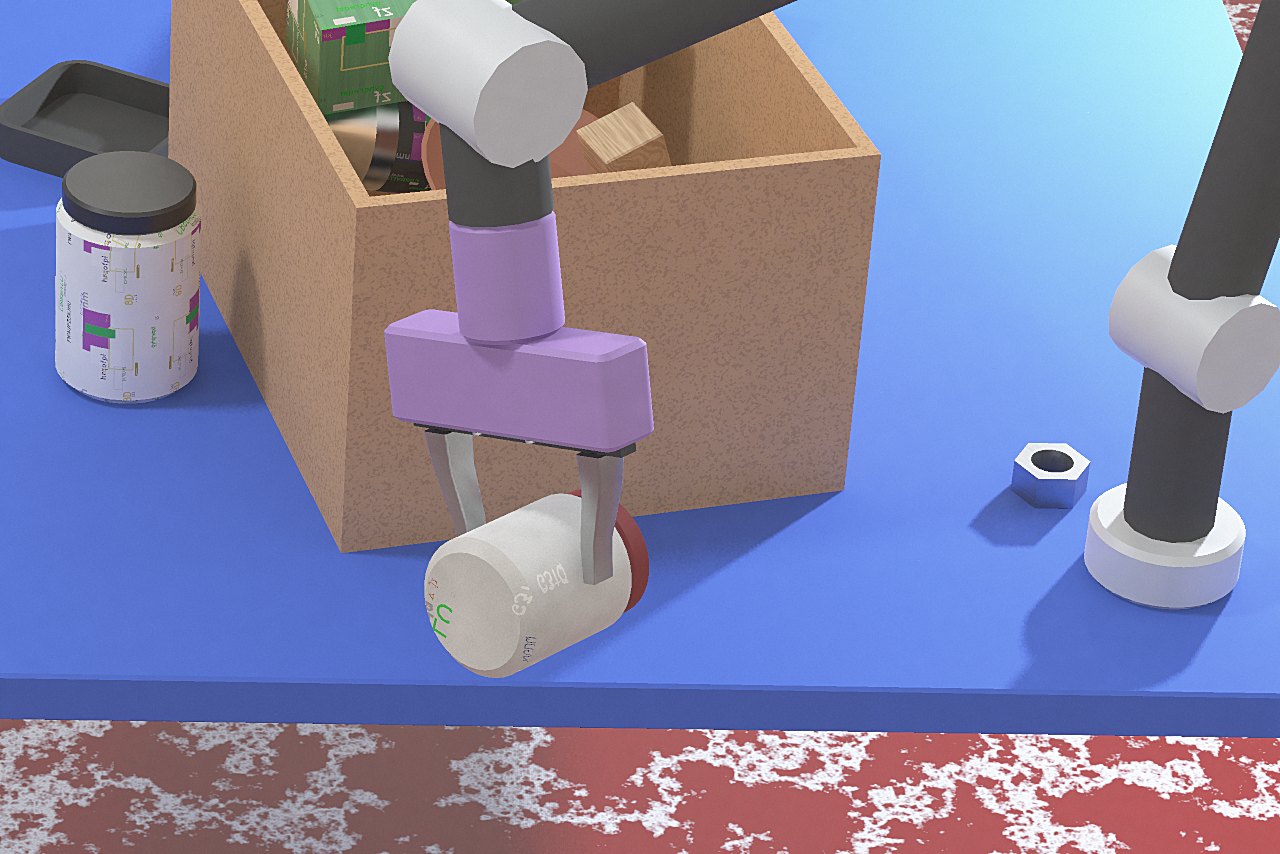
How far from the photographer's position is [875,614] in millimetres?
2627

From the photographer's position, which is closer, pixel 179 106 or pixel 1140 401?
pixel 1140 401

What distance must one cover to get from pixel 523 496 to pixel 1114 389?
0.402m

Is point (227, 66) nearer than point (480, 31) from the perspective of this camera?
No

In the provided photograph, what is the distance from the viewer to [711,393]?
266.6 centimetres

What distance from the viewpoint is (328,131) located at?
2.595 meters

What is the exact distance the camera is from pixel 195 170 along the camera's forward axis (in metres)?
2.873

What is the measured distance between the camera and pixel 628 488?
2682 millimetres

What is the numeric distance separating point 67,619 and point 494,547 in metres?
0.345

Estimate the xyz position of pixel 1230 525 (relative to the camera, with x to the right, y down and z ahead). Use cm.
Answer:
(33.1, 5.5, 266.5)

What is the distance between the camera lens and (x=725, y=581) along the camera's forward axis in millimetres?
2644

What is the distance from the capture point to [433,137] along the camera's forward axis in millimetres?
2771

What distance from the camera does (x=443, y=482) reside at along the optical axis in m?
2.381

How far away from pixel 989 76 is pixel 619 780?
71.2 centimetres

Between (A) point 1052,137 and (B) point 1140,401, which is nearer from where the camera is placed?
(B) point 1140,401

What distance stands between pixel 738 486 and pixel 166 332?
0.341 meters

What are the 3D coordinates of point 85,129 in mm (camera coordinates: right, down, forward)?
(-353, -189, 3028)
